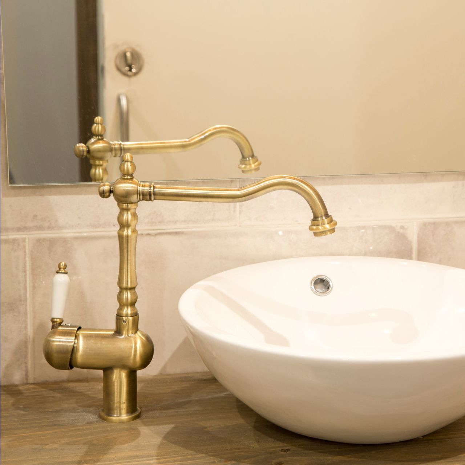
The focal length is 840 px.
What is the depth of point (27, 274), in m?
1.190
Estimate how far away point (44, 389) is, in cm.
117.2
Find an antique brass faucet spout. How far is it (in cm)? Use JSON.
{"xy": [249, 193], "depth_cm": 100.2}
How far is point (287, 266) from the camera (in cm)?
117.9
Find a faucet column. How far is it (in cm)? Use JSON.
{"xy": [126, 300], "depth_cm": 104.4}
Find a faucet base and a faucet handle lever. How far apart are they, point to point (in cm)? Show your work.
Faucet base: pixel (120, 395), depth ≈ 105.3 cm
Faucet handle lever: pixel (59, 291), depth ≈ 105.6 cm
Gap across the image ≈ 15.1 cm
Depth gap = 105.6 − 105.3 = 0.3 cm
Distance = √(gap across the image² + depth gap²) = √(15.1² + 0.3²) = 15.1 cm
